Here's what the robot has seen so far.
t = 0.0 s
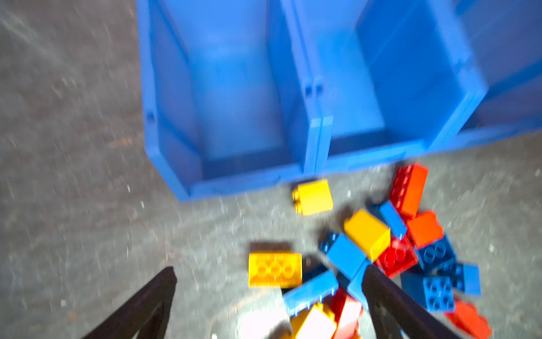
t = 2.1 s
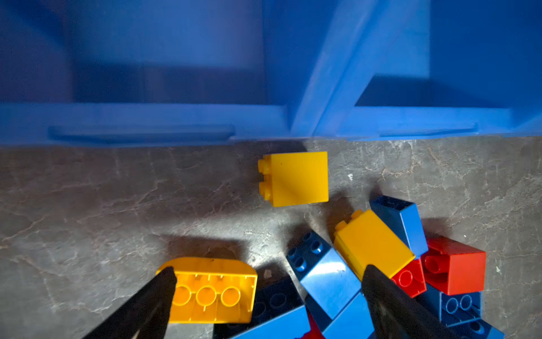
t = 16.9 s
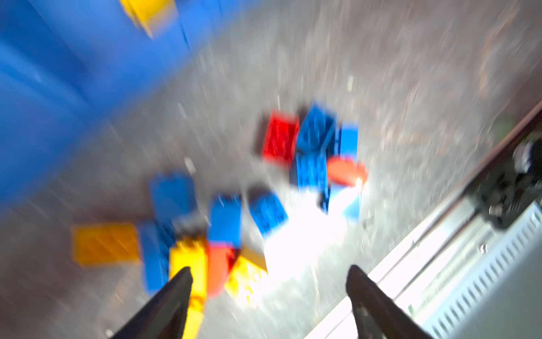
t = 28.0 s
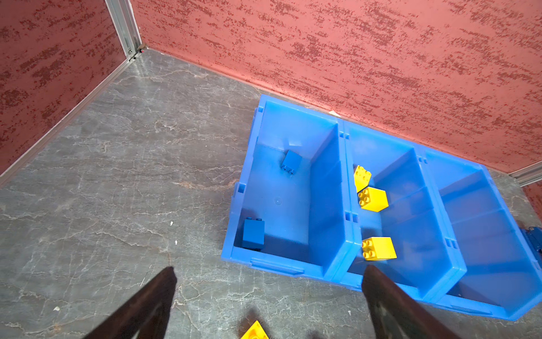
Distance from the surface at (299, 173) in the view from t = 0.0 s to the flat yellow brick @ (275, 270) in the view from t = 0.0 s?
4.5 inches.

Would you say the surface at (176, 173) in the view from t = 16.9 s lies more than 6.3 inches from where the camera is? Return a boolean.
True

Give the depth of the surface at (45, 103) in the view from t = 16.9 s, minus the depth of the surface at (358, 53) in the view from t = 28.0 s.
-11.2 inches.

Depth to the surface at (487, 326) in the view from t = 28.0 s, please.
13.2 inches.

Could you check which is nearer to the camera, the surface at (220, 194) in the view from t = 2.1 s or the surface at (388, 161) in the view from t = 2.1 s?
The surface at (220, 194) in the view from t = 2.1 s.

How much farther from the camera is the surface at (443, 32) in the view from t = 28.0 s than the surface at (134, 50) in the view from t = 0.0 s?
2.6 inches.

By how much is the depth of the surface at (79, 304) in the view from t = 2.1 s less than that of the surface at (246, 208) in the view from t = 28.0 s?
8.1 inches.

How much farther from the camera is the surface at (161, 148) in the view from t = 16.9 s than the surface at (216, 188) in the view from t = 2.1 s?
2.9 inches.

